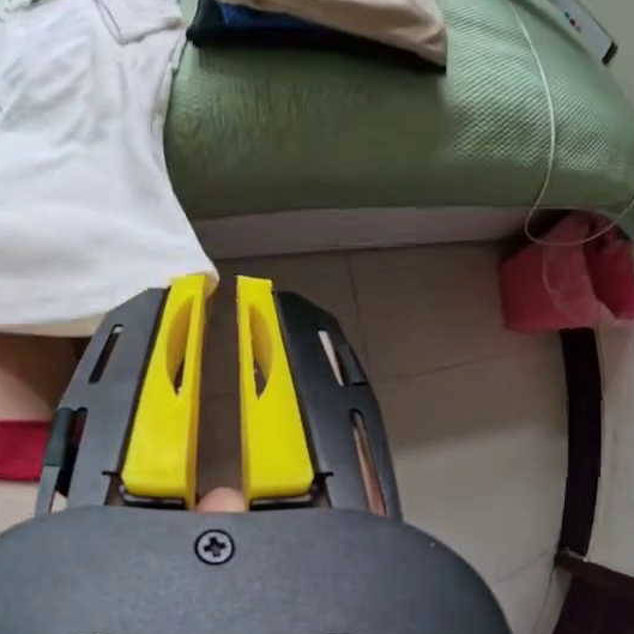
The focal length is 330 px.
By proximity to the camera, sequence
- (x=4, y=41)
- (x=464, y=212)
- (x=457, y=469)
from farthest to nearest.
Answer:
1. (x=457, y=469)
2. (x=464, y=212)
3. (x=4, y=41)

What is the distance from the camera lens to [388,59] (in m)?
0.351

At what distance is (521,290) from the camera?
0.897 metres

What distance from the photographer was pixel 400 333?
89.2 cm

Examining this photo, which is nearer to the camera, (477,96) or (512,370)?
(477,96)

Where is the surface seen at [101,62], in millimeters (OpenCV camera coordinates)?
(-245, -316, 277)

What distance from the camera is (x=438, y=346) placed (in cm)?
91.2

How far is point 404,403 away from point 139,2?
39.19 inches

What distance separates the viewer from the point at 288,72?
0.322 meters

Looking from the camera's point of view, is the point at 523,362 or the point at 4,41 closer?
the point at 4,41

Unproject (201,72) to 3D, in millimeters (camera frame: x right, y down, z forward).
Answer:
(-114, -277, 300)

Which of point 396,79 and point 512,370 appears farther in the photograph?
point 512,370

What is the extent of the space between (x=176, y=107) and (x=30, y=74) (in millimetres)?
238

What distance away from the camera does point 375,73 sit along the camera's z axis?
0.350 m

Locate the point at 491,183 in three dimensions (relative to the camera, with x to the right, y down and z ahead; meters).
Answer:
(0.266, -0.185, 0.449)

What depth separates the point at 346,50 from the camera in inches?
13.31

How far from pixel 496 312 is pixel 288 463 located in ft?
3.502

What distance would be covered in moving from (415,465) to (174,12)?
1.068 metres

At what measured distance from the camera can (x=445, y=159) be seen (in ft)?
1.324

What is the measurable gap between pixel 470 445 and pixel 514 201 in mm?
677

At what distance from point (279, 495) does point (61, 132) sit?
0.407 m

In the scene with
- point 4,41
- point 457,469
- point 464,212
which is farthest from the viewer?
point 457,469

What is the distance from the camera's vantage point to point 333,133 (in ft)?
1.164
